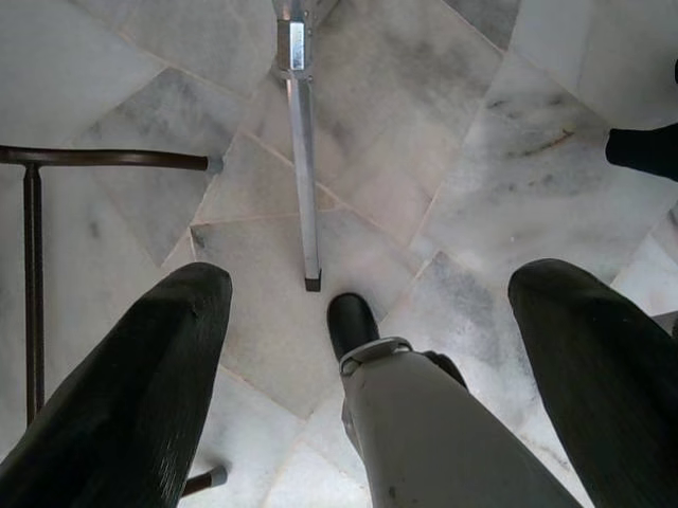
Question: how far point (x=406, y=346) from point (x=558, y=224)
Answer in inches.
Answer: 17.7

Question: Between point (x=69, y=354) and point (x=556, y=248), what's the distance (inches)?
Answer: 28.6

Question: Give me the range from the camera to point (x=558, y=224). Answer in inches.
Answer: 24.5

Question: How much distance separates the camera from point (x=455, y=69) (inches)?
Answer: 24.5

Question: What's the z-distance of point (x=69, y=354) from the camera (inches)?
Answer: 24.1

